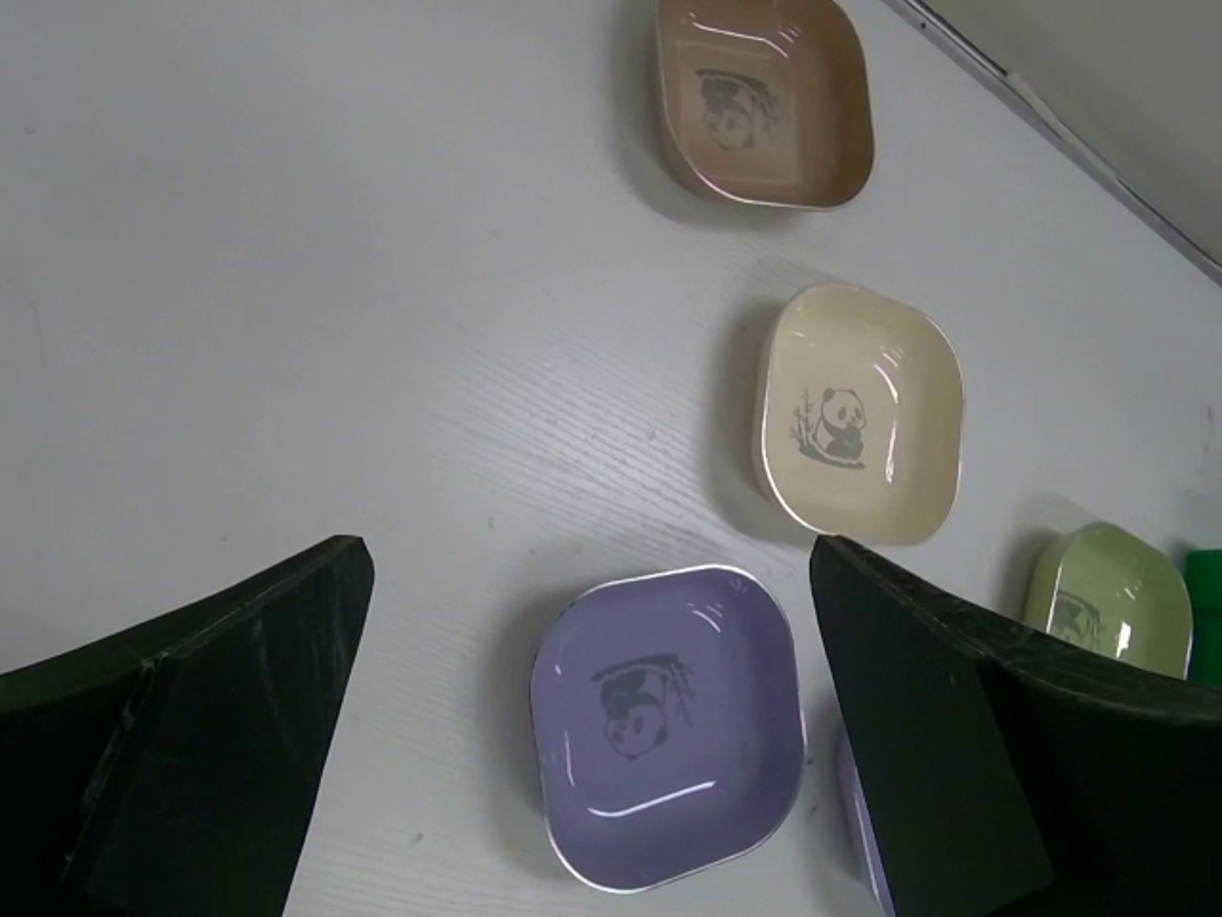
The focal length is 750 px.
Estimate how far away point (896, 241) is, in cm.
48.8
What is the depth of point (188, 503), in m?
0.31
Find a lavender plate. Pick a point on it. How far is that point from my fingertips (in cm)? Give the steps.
Where the fingertips would meet: pixel (587, 550), depth ≈ 14.9 cm
Lavender plate: pixel (663, 682), depth ≈ 39.0 cm
Ahead = object depth − fingertip depth = 39.0 − 14.9 = 24.1 cm
Right of the fingertips ≈ 3.0 cm
Down from the fingertips ≈ 9.5 cm
Straight-line distance = √(ahead² + right² + down²) = √(24.1² + 3.0² + 9.5²) = 26.1 cm
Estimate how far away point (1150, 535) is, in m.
0.56
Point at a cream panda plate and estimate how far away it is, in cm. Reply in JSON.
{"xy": [860, 430], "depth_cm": 46.0}
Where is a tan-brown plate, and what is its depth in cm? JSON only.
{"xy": [766, 96], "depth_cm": 45.2}
